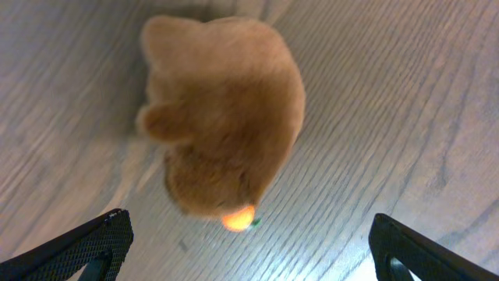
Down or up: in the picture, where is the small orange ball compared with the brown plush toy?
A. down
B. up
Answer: A.
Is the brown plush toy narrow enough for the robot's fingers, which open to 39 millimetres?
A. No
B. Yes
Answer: A.
